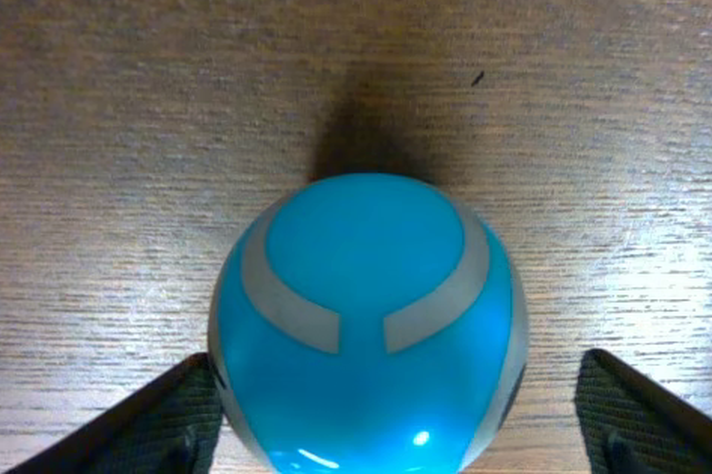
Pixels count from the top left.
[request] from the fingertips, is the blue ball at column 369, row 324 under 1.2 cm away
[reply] no
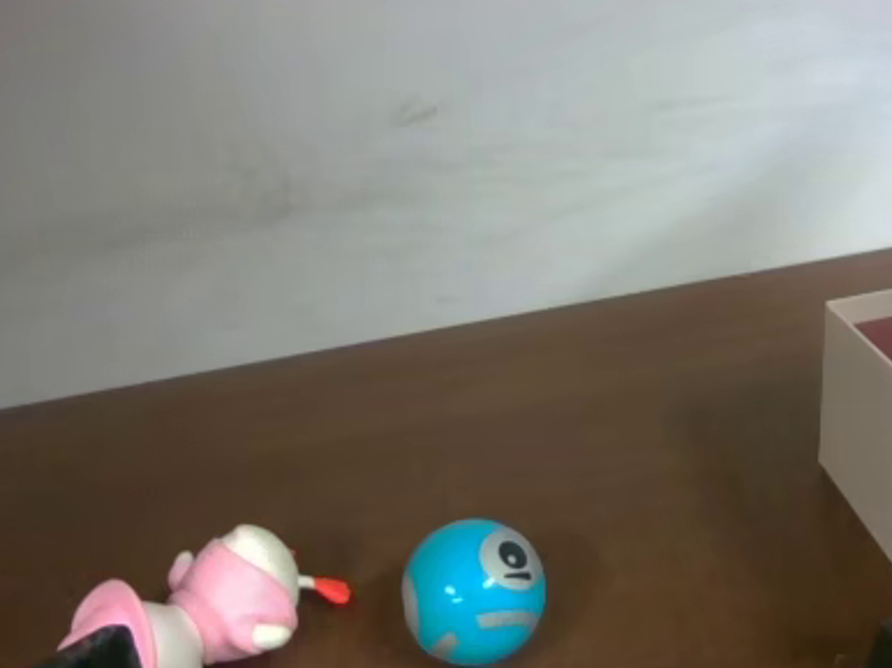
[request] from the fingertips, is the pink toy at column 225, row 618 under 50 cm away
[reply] yes
